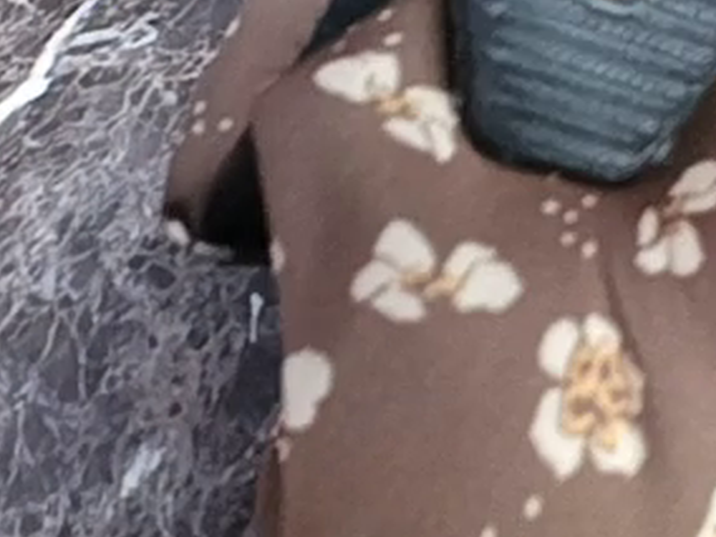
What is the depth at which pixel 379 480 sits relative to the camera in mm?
60

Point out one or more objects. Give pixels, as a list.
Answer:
- tie (598, 407)

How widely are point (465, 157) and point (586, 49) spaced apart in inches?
0.49

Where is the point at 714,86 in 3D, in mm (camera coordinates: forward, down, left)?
(65, -15, -29)

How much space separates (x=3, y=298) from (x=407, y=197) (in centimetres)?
10.2

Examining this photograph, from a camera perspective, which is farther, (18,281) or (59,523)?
(18,281)

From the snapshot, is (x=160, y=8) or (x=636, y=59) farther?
(x=160, y=8)

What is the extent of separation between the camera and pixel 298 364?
0.063 meters

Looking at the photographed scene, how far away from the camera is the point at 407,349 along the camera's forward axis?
0.200ft

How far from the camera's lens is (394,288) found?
62 mm

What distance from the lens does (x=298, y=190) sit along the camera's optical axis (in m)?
0.067

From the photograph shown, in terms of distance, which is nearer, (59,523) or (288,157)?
(288,157)

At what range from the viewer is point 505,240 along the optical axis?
63mm

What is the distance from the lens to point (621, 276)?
61mm

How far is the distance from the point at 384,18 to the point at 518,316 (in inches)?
1.09

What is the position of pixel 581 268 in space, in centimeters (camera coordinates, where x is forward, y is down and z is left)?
(6.1, 0.0, -1.6)

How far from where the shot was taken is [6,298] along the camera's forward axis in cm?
14.2

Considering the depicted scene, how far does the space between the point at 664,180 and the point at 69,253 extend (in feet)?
0.361
